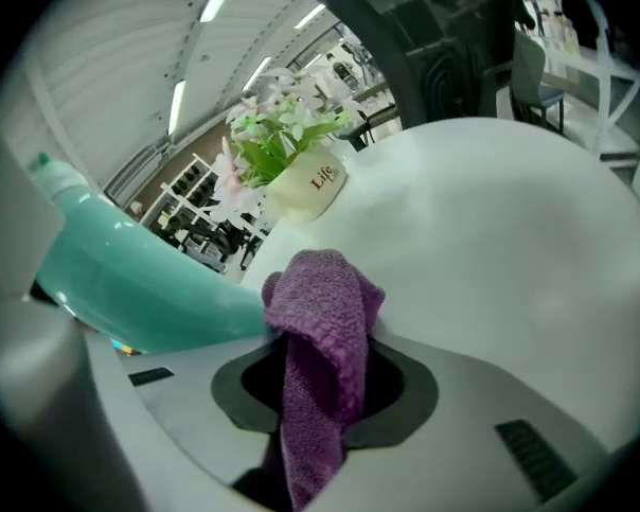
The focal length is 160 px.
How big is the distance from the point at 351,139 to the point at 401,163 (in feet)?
1.027

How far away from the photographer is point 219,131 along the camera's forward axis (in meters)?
3.050

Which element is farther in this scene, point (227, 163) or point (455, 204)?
point (227, 163)

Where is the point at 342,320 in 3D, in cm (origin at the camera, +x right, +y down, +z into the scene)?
(1.0, 2.9, 7.0)

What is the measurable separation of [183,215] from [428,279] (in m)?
3.945

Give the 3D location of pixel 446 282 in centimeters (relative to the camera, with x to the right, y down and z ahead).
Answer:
(7.7, 1.7, 8.2)

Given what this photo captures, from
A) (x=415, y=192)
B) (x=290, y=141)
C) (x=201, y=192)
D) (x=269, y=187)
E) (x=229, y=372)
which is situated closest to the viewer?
(x=229, y=372)

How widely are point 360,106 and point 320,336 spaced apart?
213mm

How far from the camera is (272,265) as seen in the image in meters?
0.241

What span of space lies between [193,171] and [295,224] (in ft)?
13.148

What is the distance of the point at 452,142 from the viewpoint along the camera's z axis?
0.394 ft

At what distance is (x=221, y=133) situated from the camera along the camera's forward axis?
3080 mm

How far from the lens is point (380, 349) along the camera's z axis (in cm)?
7.1

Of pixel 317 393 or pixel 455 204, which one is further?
pixel 455 204

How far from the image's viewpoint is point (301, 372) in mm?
71

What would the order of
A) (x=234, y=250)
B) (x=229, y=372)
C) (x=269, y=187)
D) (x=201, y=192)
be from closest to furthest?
(x=229, y=372) → (x=269, y=187) → (x=234, y=250) → (x=201, y=192)

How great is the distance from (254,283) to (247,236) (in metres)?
2.023

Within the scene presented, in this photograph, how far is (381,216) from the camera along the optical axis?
5.63 inches

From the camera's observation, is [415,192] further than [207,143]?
No

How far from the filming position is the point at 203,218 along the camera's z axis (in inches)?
114.34

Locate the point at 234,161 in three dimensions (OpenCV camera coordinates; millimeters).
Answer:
(-107, -116, 169)

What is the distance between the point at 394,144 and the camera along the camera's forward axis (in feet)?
0.620

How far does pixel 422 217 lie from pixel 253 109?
19.1cm
